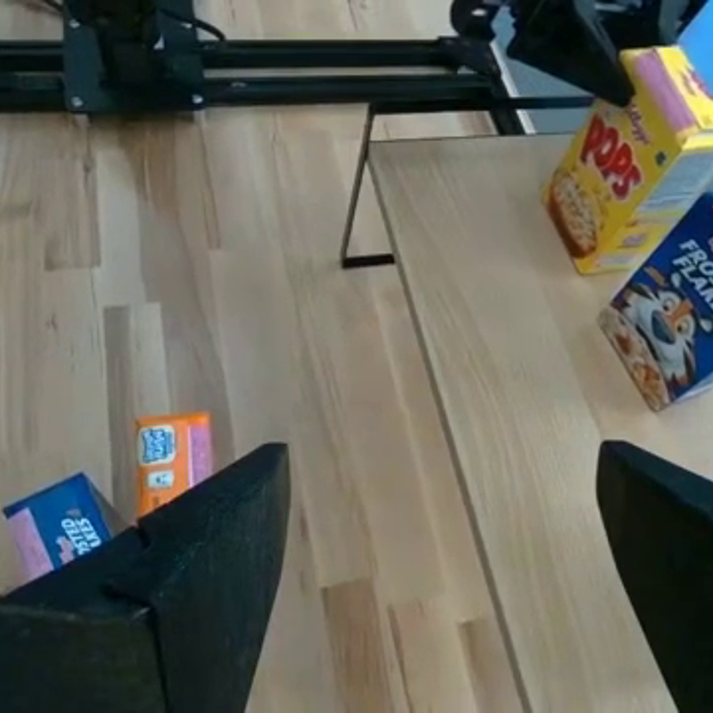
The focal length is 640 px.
If you want to line up with the shelf plank at (508, 298), is it a left or a right move?
1. left
2. right
2
How far ahead along the tool axis is the shelf plank at (508, 298) from the TCP?
1. 12in
2. 6in
3. 26in
4. 3in
1
